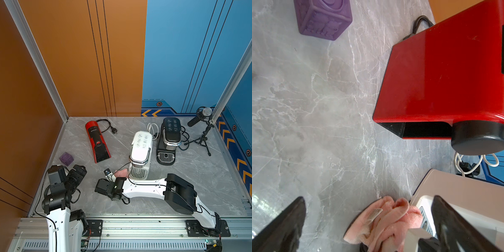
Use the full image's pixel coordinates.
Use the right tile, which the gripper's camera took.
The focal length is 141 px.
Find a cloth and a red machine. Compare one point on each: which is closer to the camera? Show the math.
Cloth: pixel (382, 222), depth: about 24.0 cm
Red machine: pixel (445, 76), depth: about 19.8 cm
Compare the depths: 19.8 < 24.0
Closer: red machine
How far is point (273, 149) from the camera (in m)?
0.174
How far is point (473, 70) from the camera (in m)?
0.175
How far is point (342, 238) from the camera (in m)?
0.227
